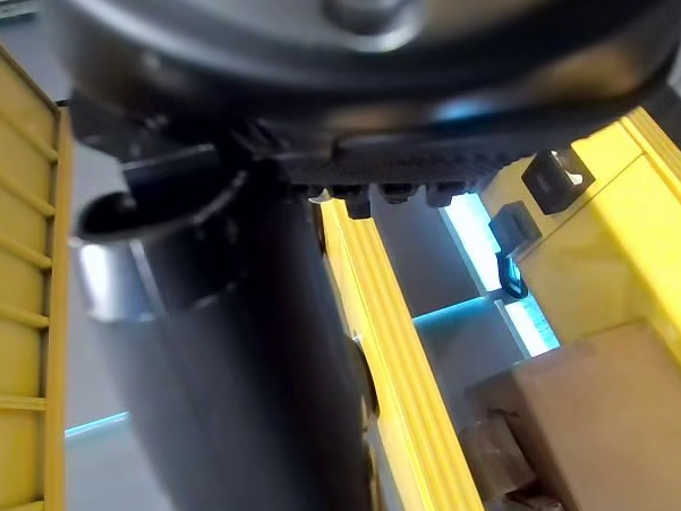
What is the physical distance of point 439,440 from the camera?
0.32m

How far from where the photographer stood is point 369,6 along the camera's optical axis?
0.04m

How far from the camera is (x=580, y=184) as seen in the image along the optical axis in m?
0.67

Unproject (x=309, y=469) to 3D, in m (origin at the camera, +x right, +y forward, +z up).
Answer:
(-0.006, 0.067, -0.042)

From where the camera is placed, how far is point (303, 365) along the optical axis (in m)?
0.07

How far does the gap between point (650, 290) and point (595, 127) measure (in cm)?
73.9

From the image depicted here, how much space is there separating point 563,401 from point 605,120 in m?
0.60

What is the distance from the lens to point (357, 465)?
0.08 meters

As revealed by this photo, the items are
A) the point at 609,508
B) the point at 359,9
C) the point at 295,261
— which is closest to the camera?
the point at 359,9

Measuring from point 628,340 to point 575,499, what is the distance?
0.27 metres

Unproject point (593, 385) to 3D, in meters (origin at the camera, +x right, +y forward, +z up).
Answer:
(0.394, 0.528, -0.204)

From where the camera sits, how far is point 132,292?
0.05 meters

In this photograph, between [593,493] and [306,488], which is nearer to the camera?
[306,488]

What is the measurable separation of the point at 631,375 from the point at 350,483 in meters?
0.67

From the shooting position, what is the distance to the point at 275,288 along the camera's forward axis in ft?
0.20

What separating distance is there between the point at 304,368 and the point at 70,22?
6.3 cm

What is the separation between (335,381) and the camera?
7.5cm

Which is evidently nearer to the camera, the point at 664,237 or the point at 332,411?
the point at 332,411

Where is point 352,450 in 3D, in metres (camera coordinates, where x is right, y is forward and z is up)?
(0.003, 0.081, -0.046)

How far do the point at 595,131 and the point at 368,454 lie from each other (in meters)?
0.09

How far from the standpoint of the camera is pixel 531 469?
53.0 cm

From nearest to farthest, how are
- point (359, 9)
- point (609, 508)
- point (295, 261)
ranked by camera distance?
point (359, 9), point (295, 261), point (609, 508)
